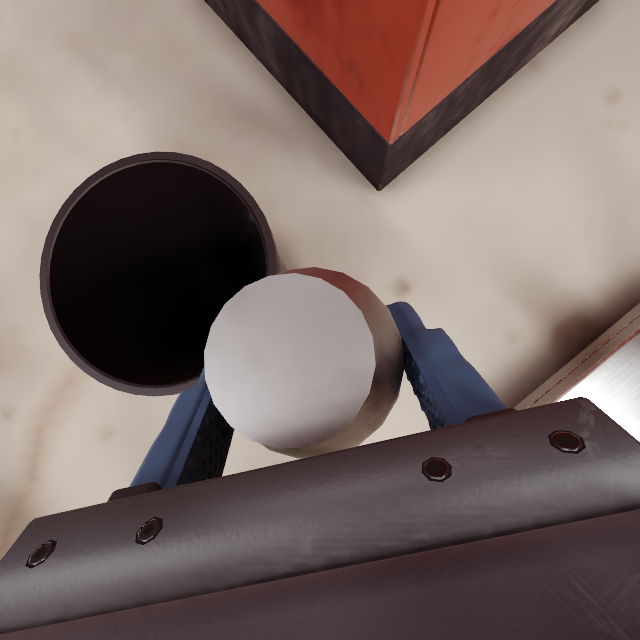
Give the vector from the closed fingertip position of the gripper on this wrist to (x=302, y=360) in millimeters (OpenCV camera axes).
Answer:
(-1, 0, -66)

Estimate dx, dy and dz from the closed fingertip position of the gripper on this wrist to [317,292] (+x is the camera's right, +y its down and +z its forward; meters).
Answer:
(0.002, -0.018, -0.064)

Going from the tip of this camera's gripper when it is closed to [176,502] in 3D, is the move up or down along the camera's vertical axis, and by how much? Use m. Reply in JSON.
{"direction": "down", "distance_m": 0.023}

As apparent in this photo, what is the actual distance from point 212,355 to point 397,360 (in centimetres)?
5.9

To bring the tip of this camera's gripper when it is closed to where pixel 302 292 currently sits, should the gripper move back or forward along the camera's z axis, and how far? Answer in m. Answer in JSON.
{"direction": "back", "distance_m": 0.064}

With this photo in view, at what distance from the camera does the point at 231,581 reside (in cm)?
4.8

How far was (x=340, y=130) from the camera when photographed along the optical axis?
1.657 ft

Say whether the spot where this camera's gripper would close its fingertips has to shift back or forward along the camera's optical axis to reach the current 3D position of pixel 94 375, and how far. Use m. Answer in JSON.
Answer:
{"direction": "forward", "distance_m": 0.156}

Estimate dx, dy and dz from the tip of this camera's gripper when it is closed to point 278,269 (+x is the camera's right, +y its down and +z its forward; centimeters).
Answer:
(-3.5, -5.6, 15.5)

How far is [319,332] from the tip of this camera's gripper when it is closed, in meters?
0.066

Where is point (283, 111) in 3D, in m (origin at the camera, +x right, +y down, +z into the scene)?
(-0.062, -0.354, 0.574)

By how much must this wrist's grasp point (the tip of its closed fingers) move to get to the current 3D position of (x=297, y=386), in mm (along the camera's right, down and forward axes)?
(-3, 6, -67)

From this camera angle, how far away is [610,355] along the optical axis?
44.7cm

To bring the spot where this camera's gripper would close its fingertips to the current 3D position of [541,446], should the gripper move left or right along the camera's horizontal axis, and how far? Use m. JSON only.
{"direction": "right", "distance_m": 0.038}

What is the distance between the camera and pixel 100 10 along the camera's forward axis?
606 millimetres

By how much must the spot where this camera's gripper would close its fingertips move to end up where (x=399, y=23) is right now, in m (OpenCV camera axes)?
(0.066, -0.245, 0.116)

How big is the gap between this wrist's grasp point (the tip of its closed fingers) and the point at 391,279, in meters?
0.422

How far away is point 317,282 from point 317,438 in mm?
39

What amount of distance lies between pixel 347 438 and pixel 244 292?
0.191 feet

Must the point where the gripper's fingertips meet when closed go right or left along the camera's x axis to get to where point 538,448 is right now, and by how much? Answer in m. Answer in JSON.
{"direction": "right", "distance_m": 0.038}
